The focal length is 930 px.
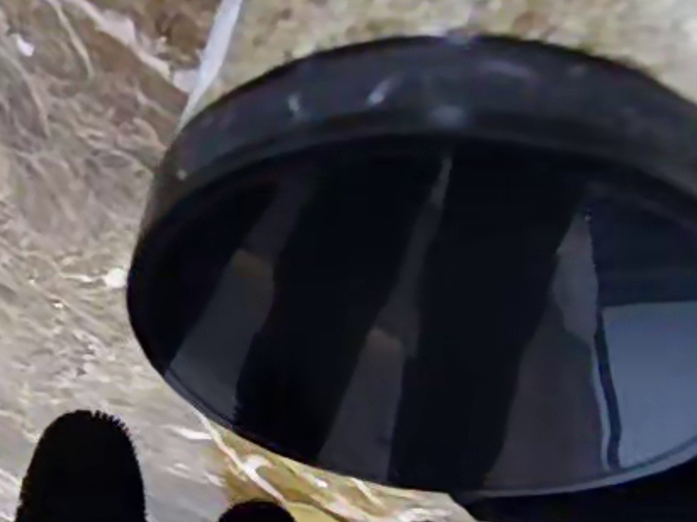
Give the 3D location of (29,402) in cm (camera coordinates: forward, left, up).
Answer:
(36.2, 13.0, -5.7)

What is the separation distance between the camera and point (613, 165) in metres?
0.094

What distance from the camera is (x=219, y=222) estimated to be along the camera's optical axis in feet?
0.348

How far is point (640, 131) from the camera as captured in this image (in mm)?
96

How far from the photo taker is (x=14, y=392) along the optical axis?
359 millimetres

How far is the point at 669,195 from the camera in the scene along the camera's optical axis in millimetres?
96

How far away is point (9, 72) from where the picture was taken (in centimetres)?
22.0

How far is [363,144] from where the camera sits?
0.095m

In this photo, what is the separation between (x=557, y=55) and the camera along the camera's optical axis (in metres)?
0.098

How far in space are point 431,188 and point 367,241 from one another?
11 millimetres

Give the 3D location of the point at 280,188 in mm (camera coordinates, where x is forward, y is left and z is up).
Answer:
(101, 8, 7)

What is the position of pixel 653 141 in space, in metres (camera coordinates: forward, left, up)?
(0.096, -0.029, 0.011)

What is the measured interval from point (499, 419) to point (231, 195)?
4.7 cm

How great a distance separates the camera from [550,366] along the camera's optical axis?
115mm
